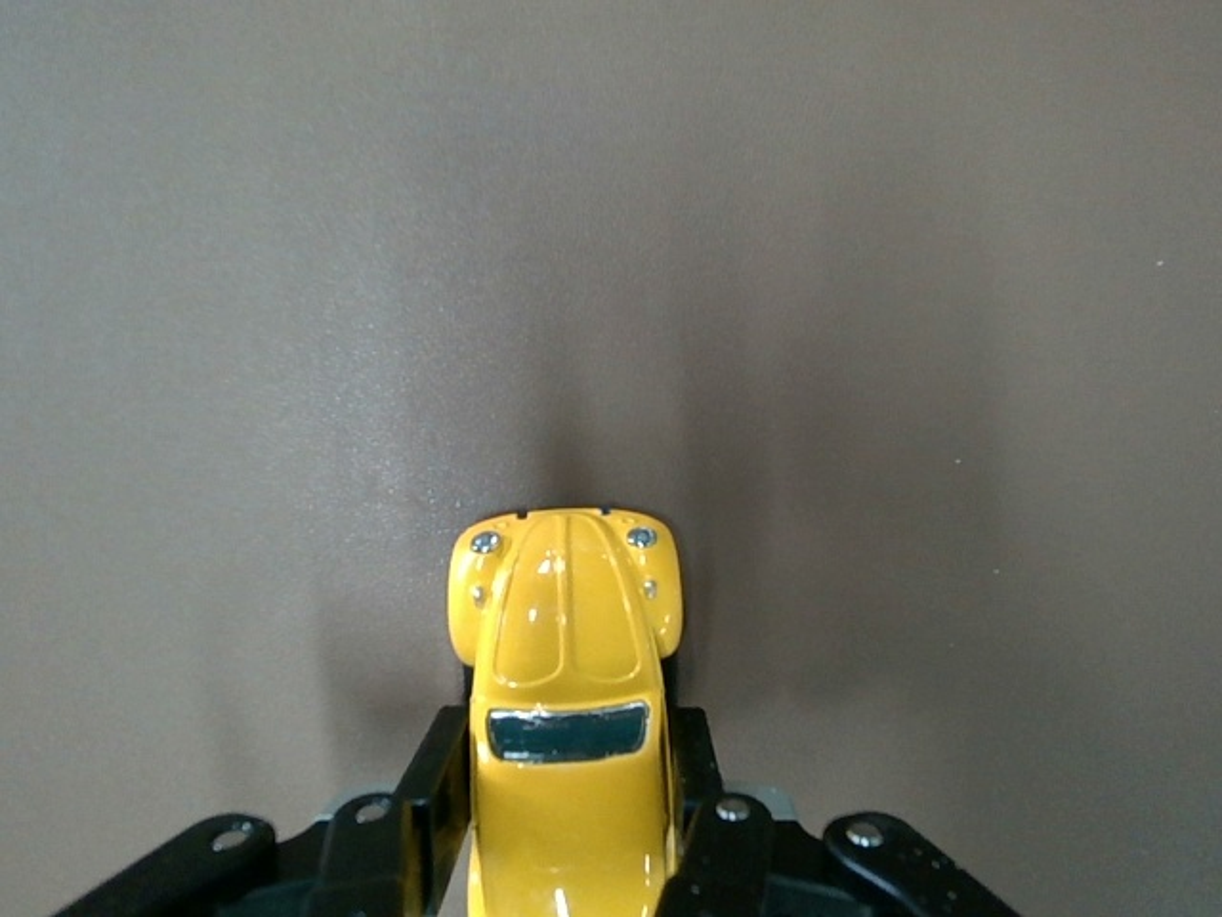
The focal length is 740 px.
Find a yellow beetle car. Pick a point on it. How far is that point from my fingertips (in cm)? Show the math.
Where the fingertips would meet: pixel (570, 746), depth ≈ 16.4 cm
Yellow beetle car: pixel (566, 597), depth ≈ 14.1 cm
Forward = object depth - fingertip depth = 14.1 - 16.4 = -2.3 cm
Right of the fingertips ≈ 0.1 cm
Down from the fingertips ≈ -3.8 cm
Straight-line distance = sqrt(forward^2 + right^2 + down^2) = sqrt((-2.3)^2 + 0.1^2 + (-3.8)^2) = 4.4 cm
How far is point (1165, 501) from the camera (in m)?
0.169
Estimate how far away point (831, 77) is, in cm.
15.8
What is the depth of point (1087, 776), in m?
0.173
